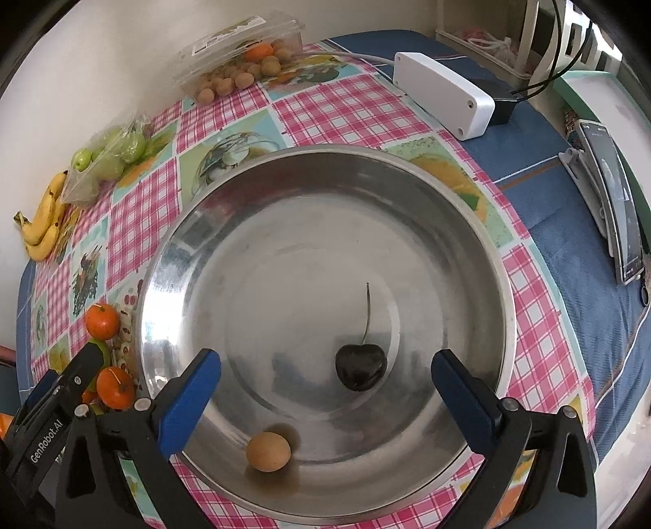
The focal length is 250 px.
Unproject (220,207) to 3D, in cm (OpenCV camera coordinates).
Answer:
(-7.4, -5.2, 16.3)

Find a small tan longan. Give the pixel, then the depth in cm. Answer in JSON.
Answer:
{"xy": [269, 452], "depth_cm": 11.4}

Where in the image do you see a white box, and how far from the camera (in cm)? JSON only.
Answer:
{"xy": [444, 98], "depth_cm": 15.8}

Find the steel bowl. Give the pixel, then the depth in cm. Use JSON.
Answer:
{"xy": [285, 244], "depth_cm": 16.8}

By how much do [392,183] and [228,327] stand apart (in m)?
0.143

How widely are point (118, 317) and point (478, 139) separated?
376mm

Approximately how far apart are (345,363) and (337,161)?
0.123 meters

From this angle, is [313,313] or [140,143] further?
[140,143]

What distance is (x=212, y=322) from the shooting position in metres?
0.161

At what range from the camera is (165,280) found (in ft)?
0.500

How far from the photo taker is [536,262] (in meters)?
0.133

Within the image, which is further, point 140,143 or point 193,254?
point 140,143

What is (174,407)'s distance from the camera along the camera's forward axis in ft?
0.210

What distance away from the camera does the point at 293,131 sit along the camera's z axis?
7.95 inches

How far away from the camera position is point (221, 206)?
0.533 feet

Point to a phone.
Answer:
(614,200)

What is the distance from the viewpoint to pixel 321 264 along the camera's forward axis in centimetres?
16.1

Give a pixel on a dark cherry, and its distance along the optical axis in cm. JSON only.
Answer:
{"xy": [360, 366], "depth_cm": 11.9}

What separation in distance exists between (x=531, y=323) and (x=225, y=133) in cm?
32.2

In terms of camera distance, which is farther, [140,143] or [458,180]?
[140,143]

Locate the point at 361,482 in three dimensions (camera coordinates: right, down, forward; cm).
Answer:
(2.1, 11.5, 10.6)

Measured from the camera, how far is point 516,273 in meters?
0.134
